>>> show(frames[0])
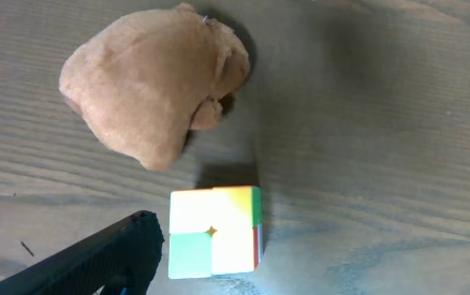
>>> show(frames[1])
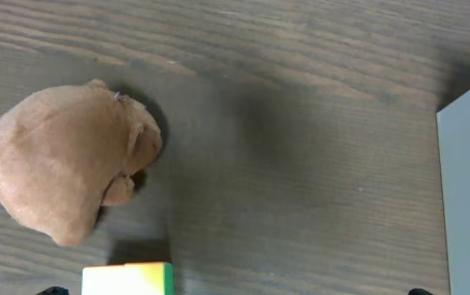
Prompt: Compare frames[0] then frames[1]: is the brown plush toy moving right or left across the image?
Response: Left

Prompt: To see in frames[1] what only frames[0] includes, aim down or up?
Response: Down

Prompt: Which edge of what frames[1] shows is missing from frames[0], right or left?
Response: Right

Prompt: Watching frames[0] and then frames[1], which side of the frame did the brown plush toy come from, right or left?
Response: Right

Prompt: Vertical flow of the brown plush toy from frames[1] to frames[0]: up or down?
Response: Up

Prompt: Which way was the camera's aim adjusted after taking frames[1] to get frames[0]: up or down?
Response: Down

